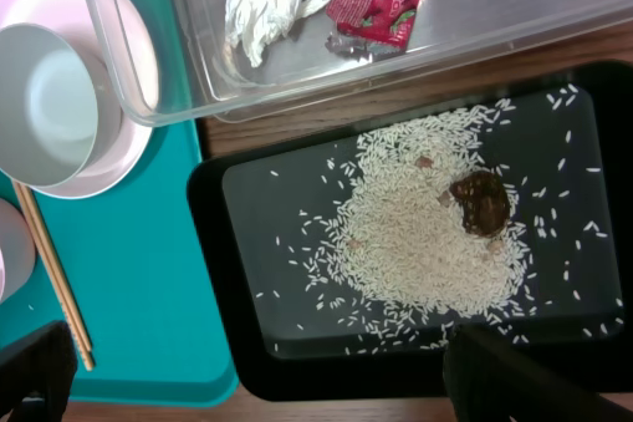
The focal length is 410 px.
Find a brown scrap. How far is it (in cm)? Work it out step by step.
Location: (478, 191)
Opposite edges: (471, 173), (494, 234)
Span in pixels = sqrt((494 - 471)^2 + (234 - 173)^2) = 65 px
Real span: about 4.0 cm
Depth = focal length * real span / span in pixels = 410 * 4.0 / 65 = 25.2 cm
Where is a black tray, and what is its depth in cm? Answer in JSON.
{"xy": [295, 366], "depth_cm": 32.9}
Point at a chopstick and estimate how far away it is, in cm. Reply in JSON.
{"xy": [32, 215], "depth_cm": 37.9}
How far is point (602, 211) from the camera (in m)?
0.247
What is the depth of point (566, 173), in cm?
24.9
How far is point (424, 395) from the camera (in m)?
0.273
